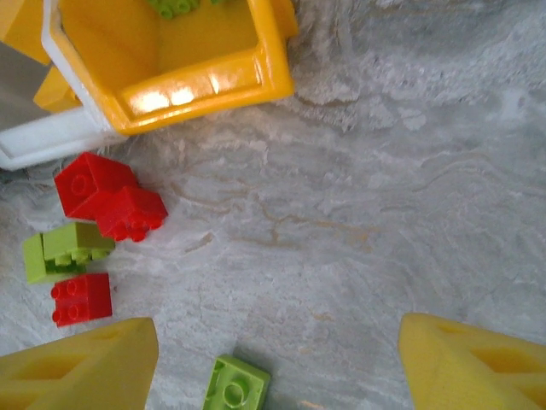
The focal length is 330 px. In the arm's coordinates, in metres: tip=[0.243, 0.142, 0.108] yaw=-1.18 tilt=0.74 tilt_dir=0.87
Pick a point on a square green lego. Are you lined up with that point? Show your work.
Square green lego: at (237, 386)
Going straight down, the gripper lands at: (346, 302)
Offset right in the image ≈ -0.060 m
Offset up in the image ≈ -0.044 m
Image right, in the arm's axes = (cos(yaw), sin(yaw)) = (cos(-1.18), sin(-1.18)) = (0.381, -0.925)
Image up, in the arm's axes = (-sin(yaw), cos(yaw)) = (0.925, 0.381)
Move = offset right × image right + offset up × image up = -0.060 × (0.381, -0.925) + (-0.044) × (0.925, 0.381) = (-0.064, 0.039) m
New position = tip + move = (0.243, 0.142) + (-0.064, 0.039) = (0.179, 0.181) m
Distance to move = √((-0.064)² + 0.039²) = 0.075 m
Lined up (within 0.02 m)? 0.075 ≥ 0.02, so no
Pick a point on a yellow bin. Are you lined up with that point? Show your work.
Yellow bin: at (169, 55)
Going straight down, the gripper lands at: (346, 302)
Offset right in the image ≈ -0.119 m
Offset up in the image ≈ 0.177 m
Image right, in the arm's axes = (cos(yaw), sin(yaw)) = (cos(-1.18), sin(-1.18)) = (0.381, -0.925)
Image up, in the arm's axes = (-sin(yaw), cos(yaw)) = (0.925, 0.381)
Move = offset right × image right + offset up × image up = -0.119 × (0.381, -0.925) + 0.177 × (0.925, 0.381) = (0.118, 0.178) m
New position = tip + move = (0.243, 0.142) + (0.118, 0.178) = (0.361, 0.320) m
Distance to move = √(0.118² + 0.178²) = 0.214 m
Lined up (within 0.02 m)? 0.214 ≥ 0.02, so no
